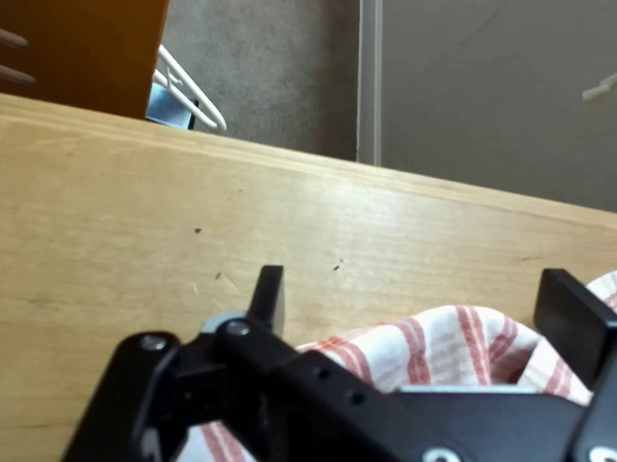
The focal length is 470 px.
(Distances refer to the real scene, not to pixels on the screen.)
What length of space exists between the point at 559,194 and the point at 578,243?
32.9 centimetres

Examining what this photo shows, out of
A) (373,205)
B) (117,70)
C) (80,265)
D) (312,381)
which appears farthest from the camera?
(117,70)

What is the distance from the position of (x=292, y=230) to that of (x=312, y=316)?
39 mm

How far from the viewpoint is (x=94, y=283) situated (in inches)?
7.02

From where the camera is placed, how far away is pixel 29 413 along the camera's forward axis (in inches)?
6.38

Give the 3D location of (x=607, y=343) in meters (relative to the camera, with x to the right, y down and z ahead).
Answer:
(0.078, 0.029, 0.121)

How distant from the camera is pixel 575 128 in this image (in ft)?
1.812

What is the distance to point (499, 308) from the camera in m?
0.241

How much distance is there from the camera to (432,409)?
0.289 ft

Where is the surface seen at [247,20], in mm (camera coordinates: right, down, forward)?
(-142, -496, 1113)

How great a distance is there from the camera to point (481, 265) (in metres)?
0.244

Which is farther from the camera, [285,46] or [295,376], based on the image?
[285,46]

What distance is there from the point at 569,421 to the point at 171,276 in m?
0.146

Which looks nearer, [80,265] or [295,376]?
[295,376]

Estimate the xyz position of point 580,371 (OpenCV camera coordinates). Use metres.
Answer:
(0.077, 0.040, 0.132)

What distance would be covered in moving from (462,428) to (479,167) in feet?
2.225

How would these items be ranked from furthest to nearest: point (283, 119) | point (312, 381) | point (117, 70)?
point (283, 119)
point (117, 70)
point (312, 381)

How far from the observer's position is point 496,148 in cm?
67.6

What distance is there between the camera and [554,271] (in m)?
0.148

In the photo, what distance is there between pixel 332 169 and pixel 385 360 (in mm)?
94

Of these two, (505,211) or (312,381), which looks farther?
(505,211)

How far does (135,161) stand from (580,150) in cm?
52.4

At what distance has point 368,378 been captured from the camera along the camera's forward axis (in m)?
0.189
